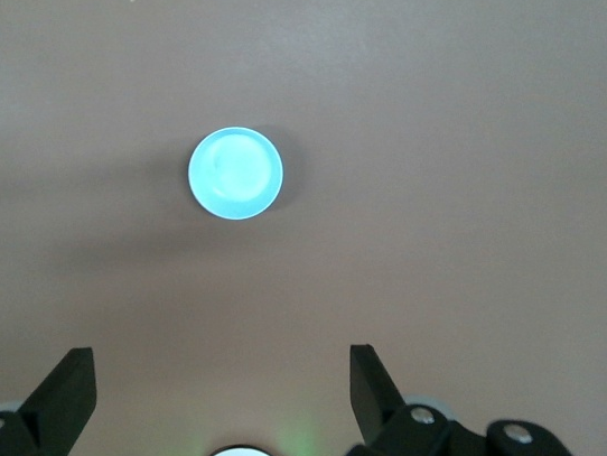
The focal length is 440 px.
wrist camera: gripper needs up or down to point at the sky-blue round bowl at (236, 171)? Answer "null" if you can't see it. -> I'd say up.
